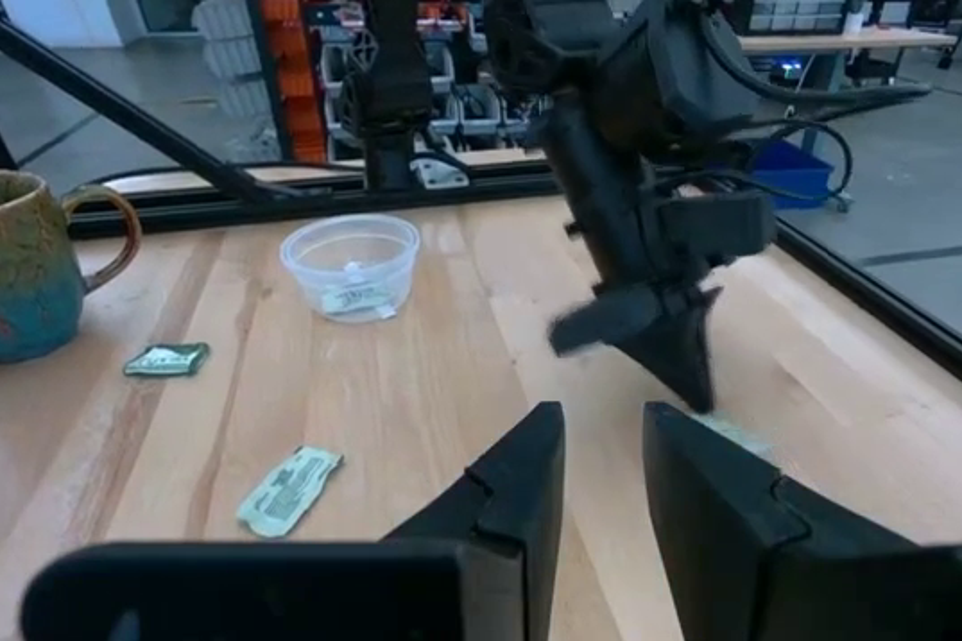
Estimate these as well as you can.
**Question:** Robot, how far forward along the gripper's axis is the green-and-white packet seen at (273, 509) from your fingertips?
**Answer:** The green-and-white packet seen at (273, 509): 15.2 cm.

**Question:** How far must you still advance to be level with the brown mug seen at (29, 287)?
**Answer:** 26.2 cm forward.

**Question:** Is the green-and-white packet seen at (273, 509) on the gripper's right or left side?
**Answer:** Looks like left.

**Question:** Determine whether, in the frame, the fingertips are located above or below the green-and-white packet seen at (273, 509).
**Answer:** The fingertips appear above the green-and-white packet seen at (273, 509) in the frame.

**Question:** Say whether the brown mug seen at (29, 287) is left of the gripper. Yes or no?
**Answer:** yes

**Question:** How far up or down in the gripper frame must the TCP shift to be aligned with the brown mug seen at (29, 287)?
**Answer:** Move 5.3 cm down.

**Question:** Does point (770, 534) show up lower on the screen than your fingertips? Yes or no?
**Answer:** Yes.

